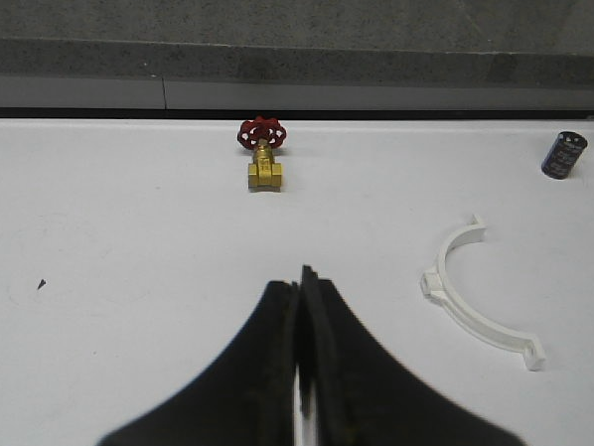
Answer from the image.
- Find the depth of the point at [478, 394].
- 36.5 cm.
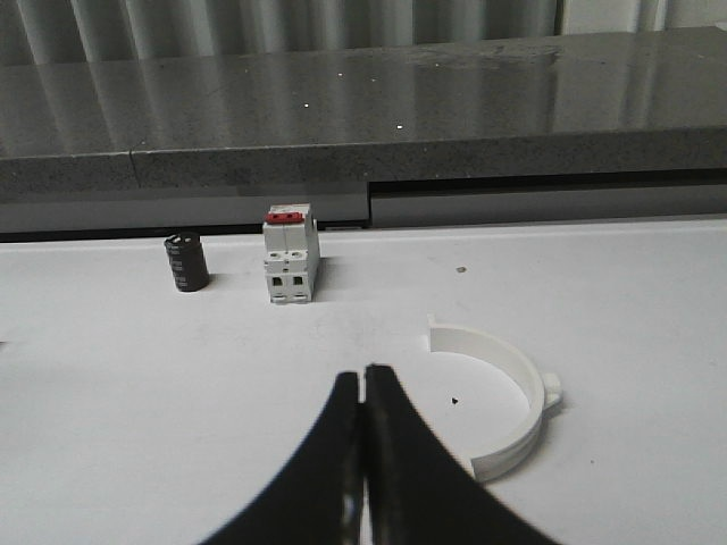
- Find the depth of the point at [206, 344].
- 43.0 cm.
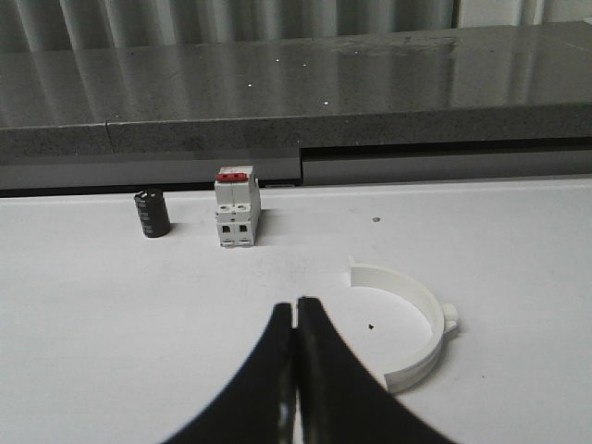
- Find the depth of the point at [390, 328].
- 35.7 cm.
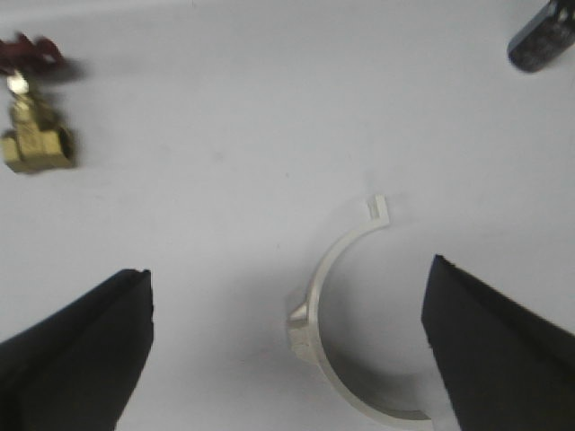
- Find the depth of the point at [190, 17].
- 30.8 cm.
